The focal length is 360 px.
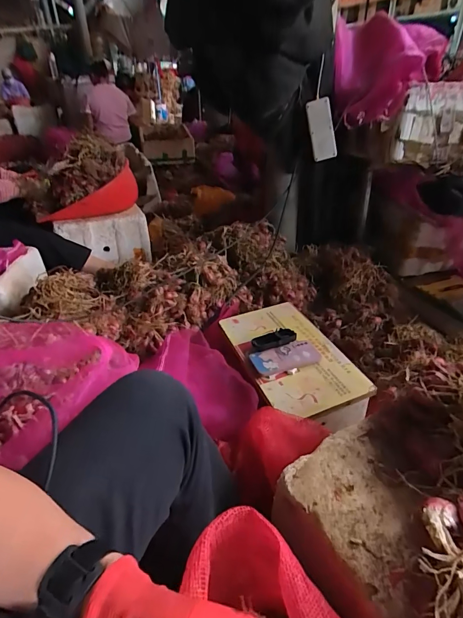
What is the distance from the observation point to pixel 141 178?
205.6cm

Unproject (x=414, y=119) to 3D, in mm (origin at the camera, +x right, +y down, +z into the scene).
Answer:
(644, -666, 1281)

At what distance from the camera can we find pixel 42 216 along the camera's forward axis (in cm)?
160.4

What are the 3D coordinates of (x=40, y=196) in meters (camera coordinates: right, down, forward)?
(-0.826, -0.485, 1.572)

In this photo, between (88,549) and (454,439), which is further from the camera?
(454,439)

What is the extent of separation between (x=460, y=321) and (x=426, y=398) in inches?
42.28

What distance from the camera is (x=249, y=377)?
0.876 m

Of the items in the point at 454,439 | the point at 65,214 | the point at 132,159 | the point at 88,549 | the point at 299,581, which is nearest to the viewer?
the point at 88,549

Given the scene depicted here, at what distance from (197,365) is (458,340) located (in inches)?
28.99

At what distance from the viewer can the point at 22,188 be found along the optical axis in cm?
160.0

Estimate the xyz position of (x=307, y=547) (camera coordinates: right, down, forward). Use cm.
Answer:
(10.3, 32.3, 49.4)

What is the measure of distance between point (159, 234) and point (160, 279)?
0.799 metres

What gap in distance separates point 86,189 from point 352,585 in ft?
4.976

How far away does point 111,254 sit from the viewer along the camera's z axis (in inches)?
65.92

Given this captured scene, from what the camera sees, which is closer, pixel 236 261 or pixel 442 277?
pixel 236 261

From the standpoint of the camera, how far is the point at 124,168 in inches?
61.51

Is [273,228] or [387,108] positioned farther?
[273,228]

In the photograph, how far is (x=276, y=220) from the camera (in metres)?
1.497

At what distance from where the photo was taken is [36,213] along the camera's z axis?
1.598 meters

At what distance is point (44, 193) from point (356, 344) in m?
1.412

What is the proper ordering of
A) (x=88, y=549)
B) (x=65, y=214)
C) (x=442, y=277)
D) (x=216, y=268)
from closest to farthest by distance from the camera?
(x=88, y=549), (x=216, y=268), (x=65, y=214), (x=442, y=277)

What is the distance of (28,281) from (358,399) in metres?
1.171

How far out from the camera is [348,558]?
435 millimetres
